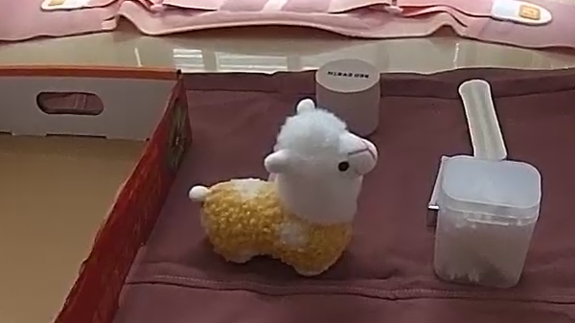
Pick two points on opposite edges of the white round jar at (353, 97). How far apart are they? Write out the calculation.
True span: about 5.5 cm
Opposite edges: (314, 97), (379, 97)
Span in pixels = 379 - 314 = 65 px
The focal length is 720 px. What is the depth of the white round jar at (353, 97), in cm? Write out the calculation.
Depth = focal length * true span / span in pixels = 720 * 5.5 / 65 = 60.9 cm
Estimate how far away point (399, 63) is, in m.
0.70
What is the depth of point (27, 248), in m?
0.53
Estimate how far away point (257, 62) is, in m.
0.72
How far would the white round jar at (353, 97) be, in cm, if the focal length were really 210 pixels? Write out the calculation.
Depth = focal length * true span / span in pixels = 210 * 5.5 / 65 = 17.8 cm
